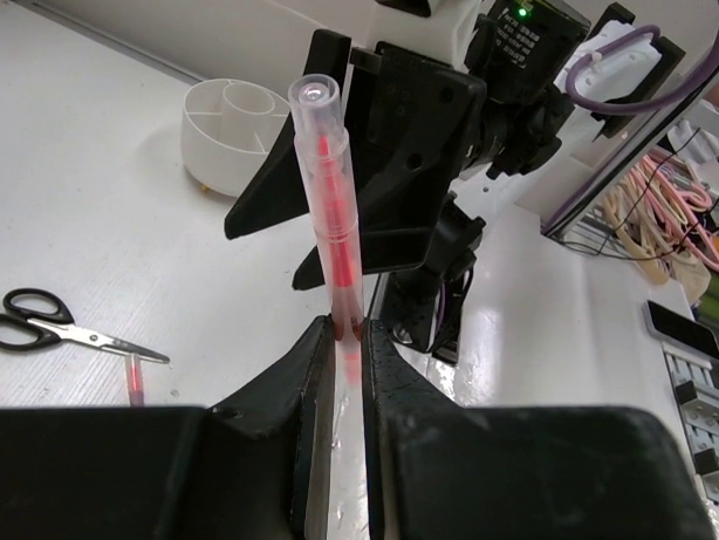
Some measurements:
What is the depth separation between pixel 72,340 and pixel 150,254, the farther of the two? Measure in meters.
0.087 metres
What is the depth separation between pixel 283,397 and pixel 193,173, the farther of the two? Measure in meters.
0.500 metres
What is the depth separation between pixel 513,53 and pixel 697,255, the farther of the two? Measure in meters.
0.629 metres
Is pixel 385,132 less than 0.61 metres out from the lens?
Yes
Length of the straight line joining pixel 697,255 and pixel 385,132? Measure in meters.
0.922 metres
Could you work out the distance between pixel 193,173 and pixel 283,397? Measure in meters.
0.555 metres
